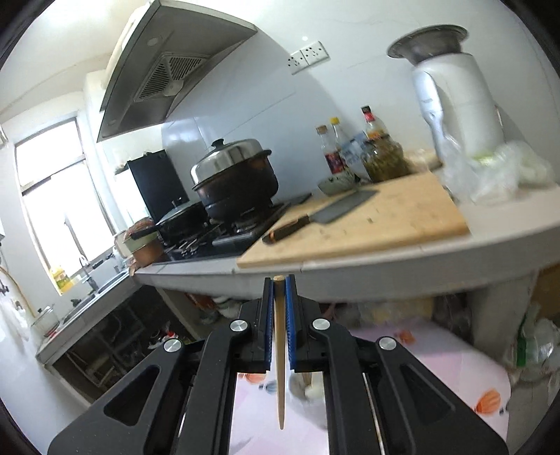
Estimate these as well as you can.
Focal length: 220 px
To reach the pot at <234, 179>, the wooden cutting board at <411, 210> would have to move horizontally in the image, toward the left.
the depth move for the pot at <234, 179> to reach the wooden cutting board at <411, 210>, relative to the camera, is closer
